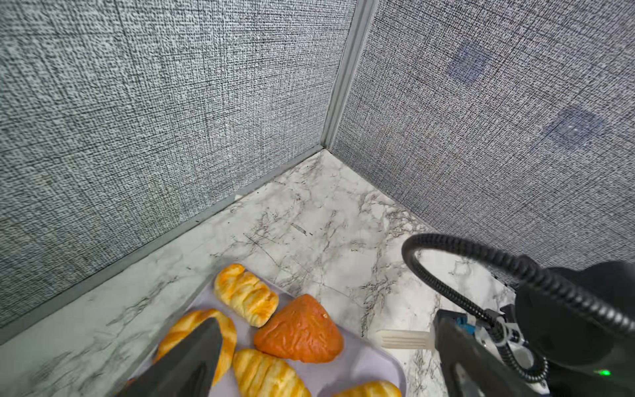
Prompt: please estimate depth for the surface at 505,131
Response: 0.500 metres.

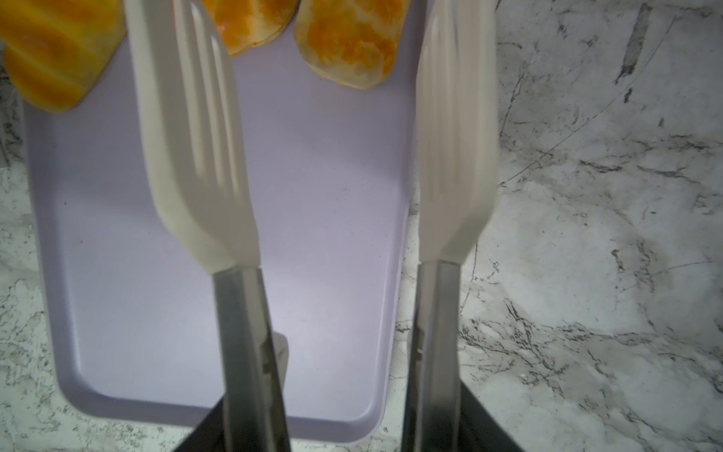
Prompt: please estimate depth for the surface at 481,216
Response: 0.058 metres.

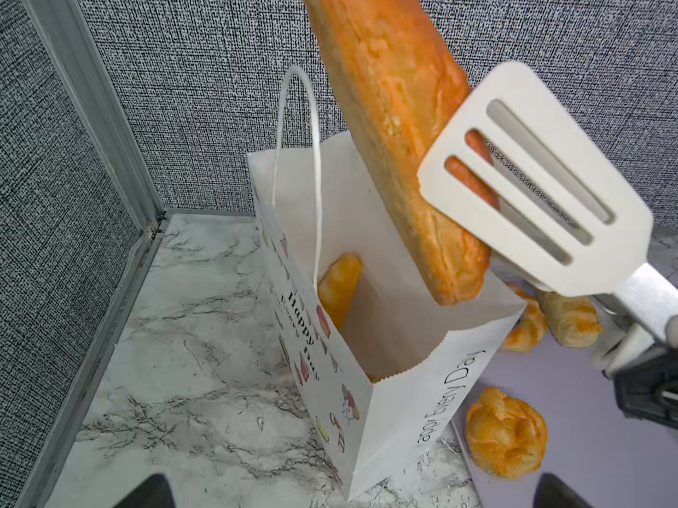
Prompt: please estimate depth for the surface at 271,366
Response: 0.479 metres.

